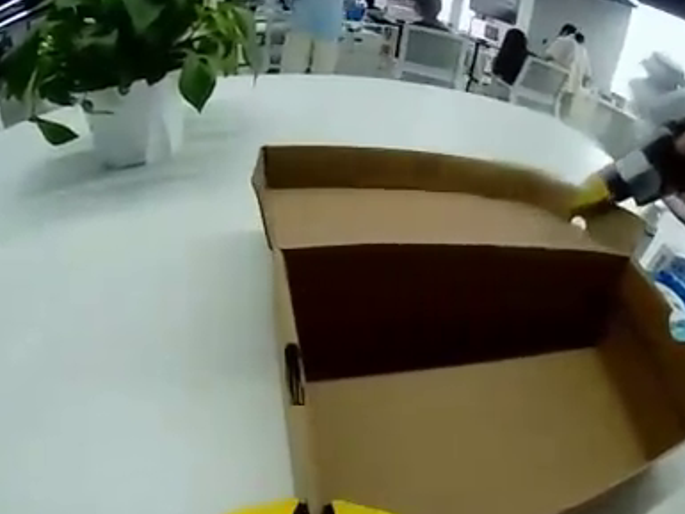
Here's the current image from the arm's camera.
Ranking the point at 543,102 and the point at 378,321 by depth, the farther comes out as the point at 543,102.
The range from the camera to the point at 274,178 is 322 millimetres.
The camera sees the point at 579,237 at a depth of 293 millimetres.
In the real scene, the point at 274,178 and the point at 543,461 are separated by 302 millimetres, point to point.
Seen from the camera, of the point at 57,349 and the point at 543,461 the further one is the point at 57,349.
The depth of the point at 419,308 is 226 millimetres.
